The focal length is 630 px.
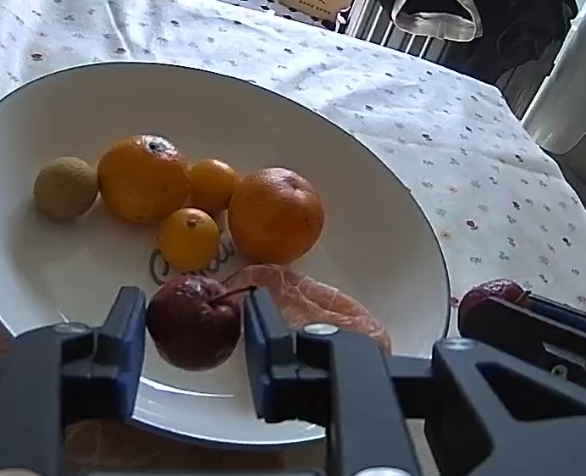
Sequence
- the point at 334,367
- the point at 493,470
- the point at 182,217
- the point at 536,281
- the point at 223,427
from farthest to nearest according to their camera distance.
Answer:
the point at 536,281 > the point at 182,217 > the point at 223,427 > the point at 334,367 > the point at 493,470

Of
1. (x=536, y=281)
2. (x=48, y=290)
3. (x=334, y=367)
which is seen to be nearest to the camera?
(x=334, y=367)

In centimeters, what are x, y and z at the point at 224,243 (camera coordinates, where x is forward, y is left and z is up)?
(28.2, 3.0, -0.3)

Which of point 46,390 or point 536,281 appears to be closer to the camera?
point 46,390

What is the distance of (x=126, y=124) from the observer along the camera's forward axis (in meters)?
0.29

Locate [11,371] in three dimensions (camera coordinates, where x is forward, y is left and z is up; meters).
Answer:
(0.082, 0.039, -0.020)

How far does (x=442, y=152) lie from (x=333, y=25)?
2.15 m

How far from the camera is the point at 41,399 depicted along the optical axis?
7.6cm

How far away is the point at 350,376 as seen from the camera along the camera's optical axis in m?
0.09

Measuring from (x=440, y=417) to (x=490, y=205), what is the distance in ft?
1.09

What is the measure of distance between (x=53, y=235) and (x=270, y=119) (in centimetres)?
13.0

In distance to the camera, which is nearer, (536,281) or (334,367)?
(334,367)

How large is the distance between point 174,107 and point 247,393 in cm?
15.1

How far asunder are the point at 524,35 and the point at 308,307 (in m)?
1.06

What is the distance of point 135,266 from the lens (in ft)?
0.83

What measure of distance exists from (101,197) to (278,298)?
92mm

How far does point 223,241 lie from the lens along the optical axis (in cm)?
28.3

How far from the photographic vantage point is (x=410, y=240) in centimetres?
29.0

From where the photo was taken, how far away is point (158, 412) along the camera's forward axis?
0.19m

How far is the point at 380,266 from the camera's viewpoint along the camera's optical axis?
0.943 ft

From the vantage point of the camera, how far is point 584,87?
1234 mm

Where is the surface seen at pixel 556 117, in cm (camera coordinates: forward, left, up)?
(130.8, -59.8, 24.9)

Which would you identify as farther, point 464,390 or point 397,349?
point 397,349
